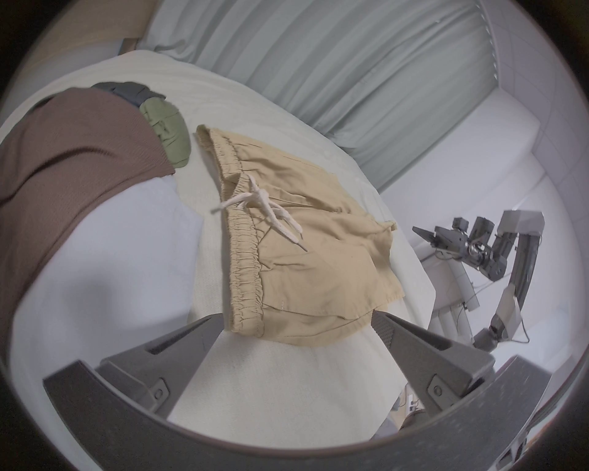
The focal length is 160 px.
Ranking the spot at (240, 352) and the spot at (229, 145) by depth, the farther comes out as the spot at (229, 145).
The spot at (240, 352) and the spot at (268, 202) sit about 164 mm from each other.
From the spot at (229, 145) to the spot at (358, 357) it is 360 mm.
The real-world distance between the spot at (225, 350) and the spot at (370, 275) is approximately 290 mm.
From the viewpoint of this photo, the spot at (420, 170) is 1633 mm away.
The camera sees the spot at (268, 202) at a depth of 195 mm.
